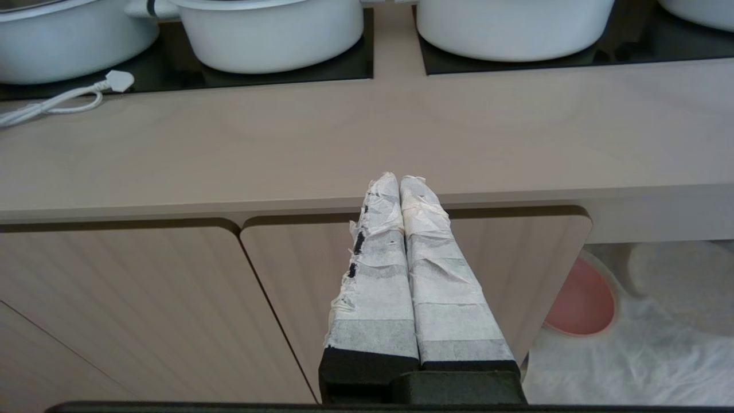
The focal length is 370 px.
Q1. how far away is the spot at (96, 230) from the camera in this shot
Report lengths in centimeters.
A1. 41.3 centimeters.

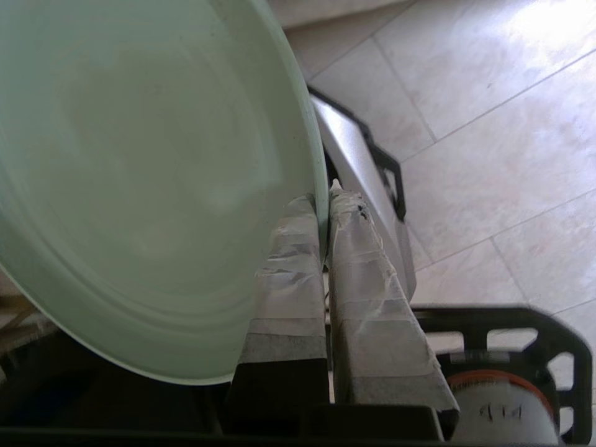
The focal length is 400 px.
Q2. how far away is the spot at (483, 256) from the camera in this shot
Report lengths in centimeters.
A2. 120.1 centimeters.

